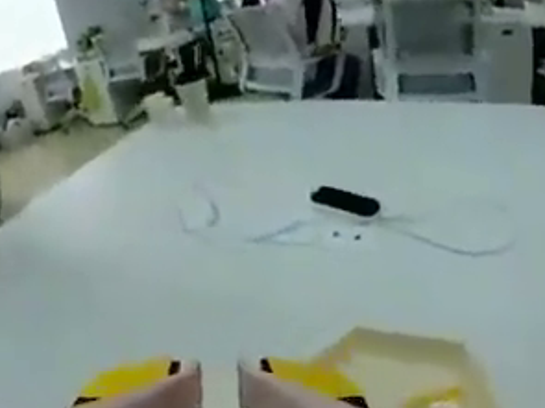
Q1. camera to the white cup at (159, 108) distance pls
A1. Roughly 111.7 cm

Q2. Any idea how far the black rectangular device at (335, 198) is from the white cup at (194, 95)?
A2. Roughly 54.5 cm

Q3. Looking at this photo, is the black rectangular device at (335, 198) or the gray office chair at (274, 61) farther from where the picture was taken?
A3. The gray office chair

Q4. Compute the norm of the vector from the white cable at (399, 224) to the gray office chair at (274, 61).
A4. Roughly 178.0 cm

